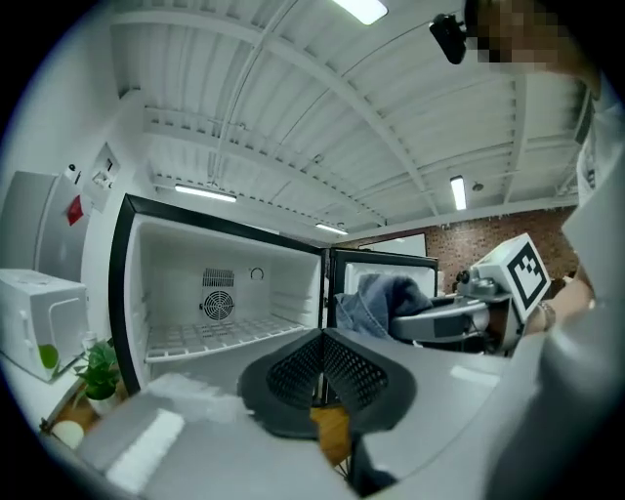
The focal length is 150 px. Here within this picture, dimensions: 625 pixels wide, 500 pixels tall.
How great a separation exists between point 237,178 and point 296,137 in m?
1.53

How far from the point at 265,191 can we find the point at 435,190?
3463 mm

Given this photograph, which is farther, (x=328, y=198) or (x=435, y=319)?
(x=328, y=198)

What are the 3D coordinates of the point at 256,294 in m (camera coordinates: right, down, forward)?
(-0.201, 0.132, 0.448)

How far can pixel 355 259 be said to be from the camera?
369 millimetres

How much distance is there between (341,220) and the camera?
4212mm

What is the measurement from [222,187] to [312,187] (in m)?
2.04

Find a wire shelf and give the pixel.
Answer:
(219,333)

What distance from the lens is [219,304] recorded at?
34.6cm

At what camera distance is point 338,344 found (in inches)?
3.32

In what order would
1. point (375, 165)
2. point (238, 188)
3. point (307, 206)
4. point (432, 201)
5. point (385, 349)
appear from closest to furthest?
point (385, 349), point (375, 165), point (432, 201), point (238, 188), point (307, 206)

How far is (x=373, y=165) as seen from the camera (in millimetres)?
2105

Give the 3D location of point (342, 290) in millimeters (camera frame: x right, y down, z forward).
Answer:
(58, 89, 350)

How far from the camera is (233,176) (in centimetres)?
244.0

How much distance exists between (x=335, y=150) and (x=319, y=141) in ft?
0.93

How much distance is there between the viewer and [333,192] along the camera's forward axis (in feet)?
9.44

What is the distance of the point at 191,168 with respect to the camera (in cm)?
204.7

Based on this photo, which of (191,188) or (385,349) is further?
(191,188)
